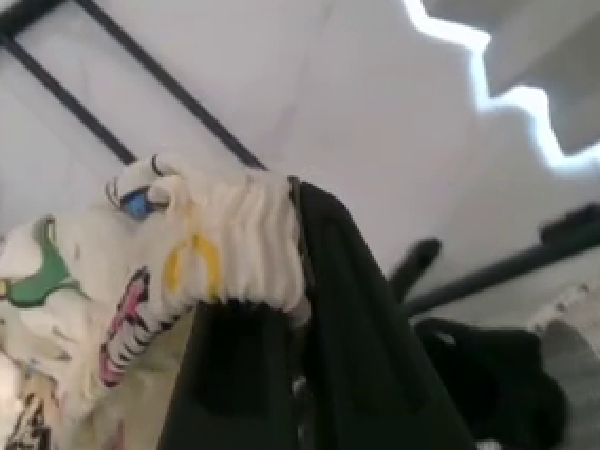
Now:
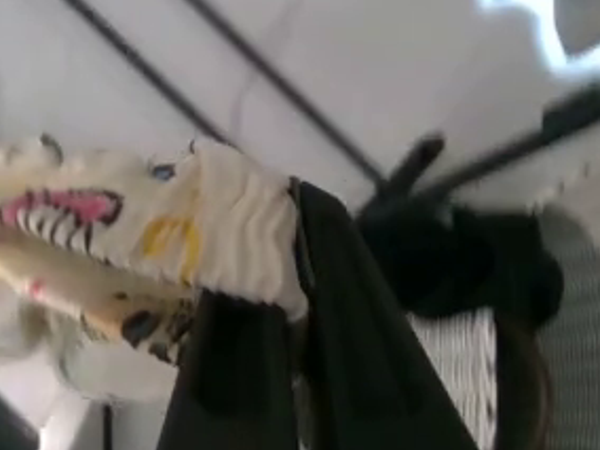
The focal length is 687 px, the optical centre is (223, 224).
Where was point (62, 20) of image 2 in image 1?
[64, 126]
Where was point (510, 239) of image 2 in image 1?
[509, 366]
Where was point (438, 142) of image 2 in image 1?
[435, 245]
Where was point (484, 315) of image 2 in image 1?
[490, 447]
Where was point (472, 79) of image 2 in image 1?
[468, 180]
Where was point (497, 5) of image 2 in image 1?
[492, 106]
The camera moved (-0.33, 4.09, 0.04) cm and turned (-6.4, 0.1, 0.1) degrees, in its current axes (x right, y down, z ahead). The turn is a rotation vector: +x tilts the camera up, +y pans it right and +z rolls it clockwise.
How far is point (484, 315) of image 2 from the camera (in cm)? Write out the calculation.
Match in image 1: (490, 447)
Lens distortion: small
Without the rotation = (490, 447) rotated by (6.4, -0.1, -0.1) degrees = (481, 364)
Shift in y = 364 − 315 = 49 px
Pixels from centre = 364 − 224 = 140 px
Depth = (focal length × move down − pixels from centre × move ahead) ÷ shift = (687 × 4.09 − 140 × 0.04) ÷ 49 = (2809.83 − 5.6) ÷ 49 = 2804.23 ÷ 49 = 57.2 cm
